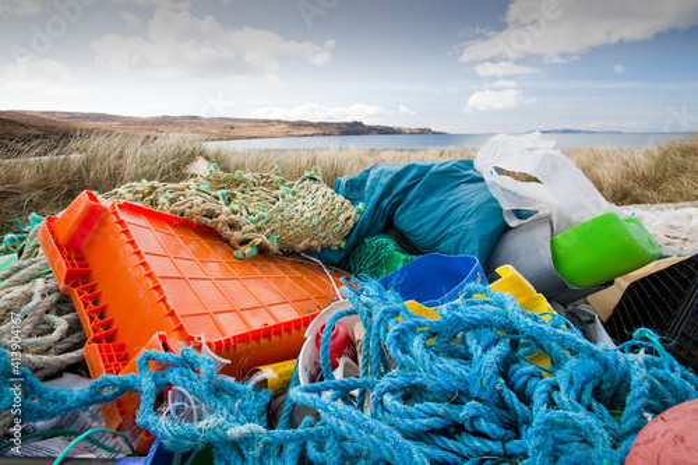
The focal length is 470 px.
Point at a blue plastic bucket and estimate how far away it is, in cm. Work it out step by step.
Position in the image: (434, 278)
Opposite edges: (383, 285), (483, 271)
Size in the image = √((483 - 383)² + (285 - 271)²) = 101 px
True size ≈ 25.1 cm
Distance from the camera = focal length · true size / size in the image = 470 · 25.1 / 101 = 116.8 cm
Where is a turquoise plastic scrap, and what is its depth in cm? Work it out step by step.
Position in the image: (423, 208)
Opposite edges: (335, 192), (503, 215)
Size in the image = √((503 - 335)² + (215 - 192)²) = 170 px
True size ≈ 53.0 cm
Distance from the camera = focal length · true size / size in the image = 470 · 53.0 / 170 = 146.5 cm
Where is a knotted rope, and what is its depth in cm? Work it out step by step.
Position in the image: (254, 208)
Opposite edges: (109, 192), (352, 222)
Size in the image = √((352 - 109)² + (222 - 192)²) = 245 px
True size ≈ 70.4 cm
Distance from the camera = focal length · true size / size in the image = 470 · 70.4 / 245 = 135.1 cm
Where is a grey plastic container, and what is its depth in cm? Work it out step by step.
Position in the image: (535, 261)
Opposite edges: (503, 233), (581, 298)
Size in the image = √((581 - 503)² + (298 - 233)²) = 102 px
True size ≈ 27.1 cm
Distance from the camera = focal length · true size / size in the image = 470 · 27.1 / 102 = 124.9 cm
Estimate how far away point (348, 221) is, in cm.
142.0
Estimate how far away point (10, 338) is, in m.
0.905
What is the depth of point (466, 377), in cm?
69.1
